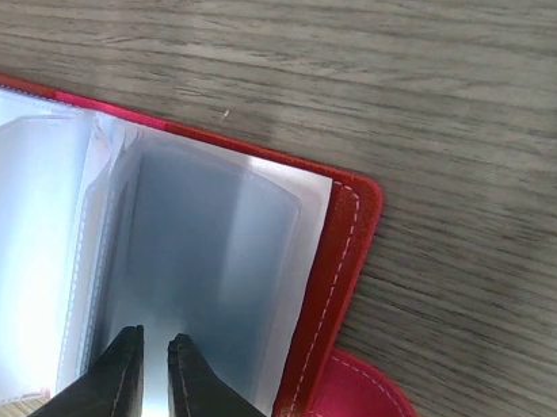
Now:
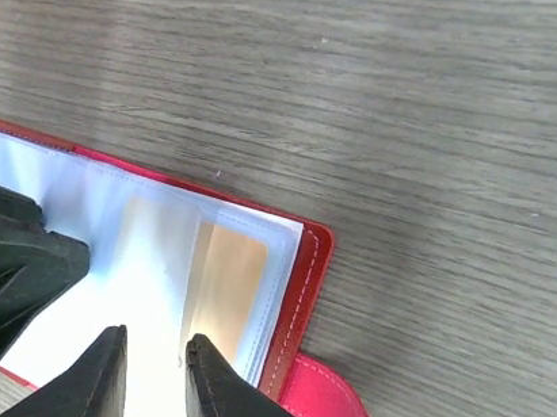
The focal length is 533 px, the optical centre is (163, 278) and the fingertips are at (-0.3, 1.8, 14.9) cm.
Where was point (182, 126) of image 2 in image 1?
[179, 56]
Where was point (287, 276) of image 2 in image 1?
[315, 247]
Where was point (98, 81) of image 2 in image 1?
[80, 10]
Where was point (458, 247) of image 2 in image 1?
out of view
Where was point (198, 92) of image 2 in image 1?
[197, 8]
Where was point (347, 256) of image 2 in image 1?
[398, 216]
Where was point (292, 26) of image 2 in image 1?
out of view
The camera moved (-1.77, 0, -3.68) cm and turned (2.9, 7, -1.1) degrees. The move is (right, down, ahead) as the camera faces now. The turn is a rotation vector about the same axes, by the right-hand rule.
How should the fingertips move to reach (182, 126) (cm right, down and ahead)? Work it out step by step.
Same point in image 1: (179, 56)
Lens distortion: small
Corrected for the turn = (179, 56) rotated by (-2.9, -7, 1.1) degrees = (118, 86)
Parallax in x = 118 - 182 = -64 px
Pixels from centre = 118 - 163 = -45 px
Depth = (focal length × move right - pixels from centre × move ahead) / parallax = (533 × (-1.77) - (-45) × (-3.68)) / (-64) = (-943.41 - 165.6) / (-64) = -1109.01 / (-64) = 17.3 cm
Right of the camera = (x - centre x) × depth / focal length = (182 - 163) × 17.3 / 533 = 0.6 cm
Down from the camera = (y - centre y) × depth / focal length = (126 - 278) × 17.3 / 533 = -4.9 cm
Offset = (right, down, depth) - fingertips = (0.6, -4.9, 17.3) - (-0.3, 1.8, 14.9) = (0.9, -6.7, 2.4) cm
Between the fingers? no
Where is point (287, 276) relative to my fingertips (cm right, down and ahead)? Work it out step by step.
Same point in image 1: (315, 247)
Lens distortion: small
Corrected for the turn = (315, 247) rotated by (-2.9, -7, 1.1) degrees = (247, 277)
Parallax in x = 247 - 287 = -40 px
Pixels from centre = 247 - 163 = 84 px
Depth = (focal length × move right - pixels from centre × move ahead) / parallax = (533 × (-1.77) - 84 × (-3.68)) / (-40) = (-943.41 - (-309.12)) / (-40) = -634.29 / (-40) = 15.9 cm
Right of the camera = (x - centre x) × depth / focal length = (287 - 163) × 15.9 / 533 = 3.7 cm
Down from the camera = (y - centre y) × depth / focal length = (276 - 278) × 15.9 / 533 = -0.1 cm
Offset = (right, down, depth) - fingertips = (3.7, -0.1, 15.9) - (-0.3, 1.8, 14.9) = (4.0, -1.9, 1.0) cm
Between the fingers? no
